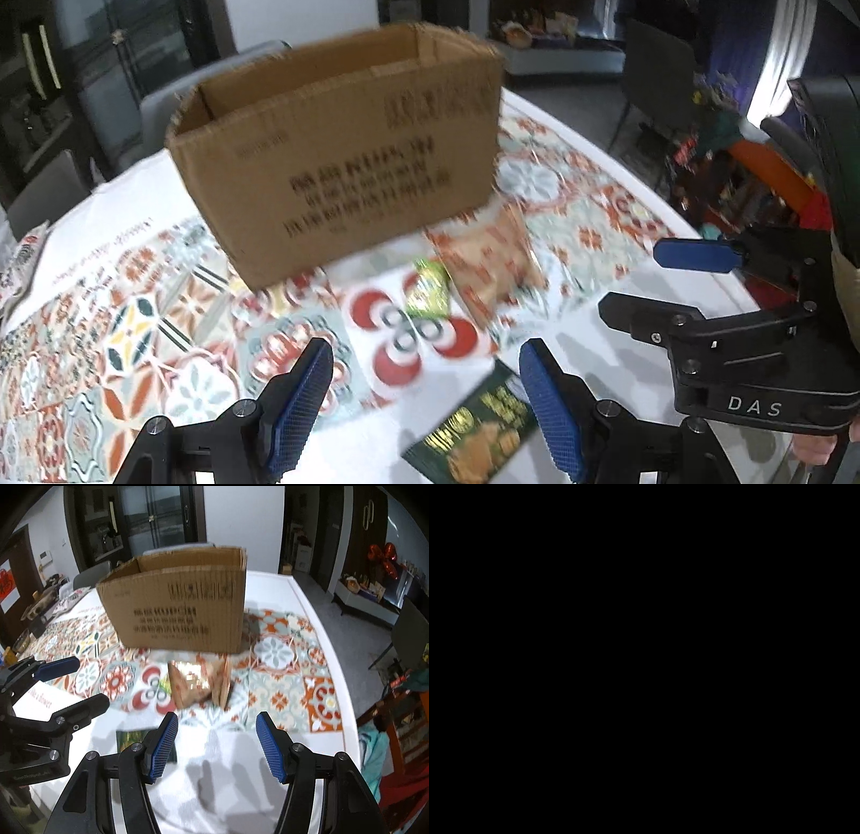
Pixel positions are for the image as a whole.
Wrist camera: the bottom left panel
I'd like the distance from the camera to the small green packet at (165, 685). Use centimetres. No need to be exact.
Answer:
24
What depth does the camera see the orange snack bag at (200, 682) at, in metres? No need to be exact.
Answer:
0.20
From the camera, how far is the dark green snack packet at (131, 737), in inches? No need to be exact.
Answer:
8
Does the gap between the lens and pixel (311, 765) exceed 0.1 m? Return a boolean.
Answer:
false
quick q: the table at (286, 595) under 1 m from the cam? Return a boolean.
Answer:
true
